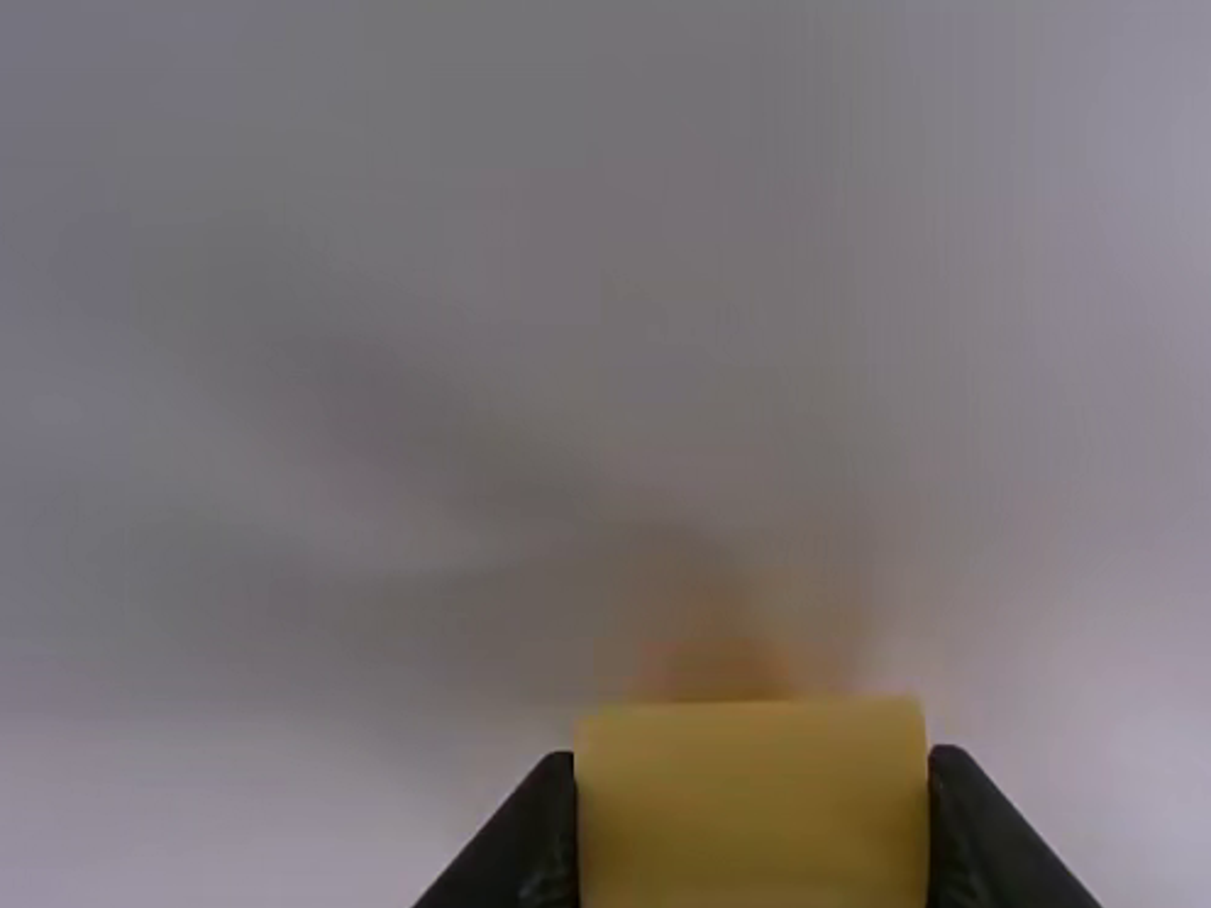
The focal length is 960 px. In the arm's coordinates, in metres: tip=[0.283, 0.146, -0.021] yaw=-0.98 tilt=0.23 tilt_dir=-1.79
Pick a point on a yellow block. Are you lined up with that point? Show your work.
Yellow block: pixel (753, 831)
Where the gripper would land: (759, 804)
Error right in the image ≈ -0.002 m
Error up in the image ≈ 0.008 m (measured in the arm's xy plane; from this camera angle, the point appears below the landing spot)
Image right, in the arm's axes = (cos(yaw), sin(yaw)) = (cos(-0.98), sin(-0.98)) = (0.557, -0.830)
Image up, in the arm's axes = (-sin(yaw), cos(yaw)) = (0.830, 0.557)
Move = error right × image right + error up × image up = -0.002 × (0.557, -0.830) + 0.008 × (0.830, 0.557) = (0.006, 0.006) m
New position = tip + move = (0.283, 0.146) + (0.006, 0.006) = (0.289, 0.152) m
Length of the move = √(0.006² + 0.006²) = 0.008 m
Lined up (within 0.02 m)? 0.008 < 0.02, so yes
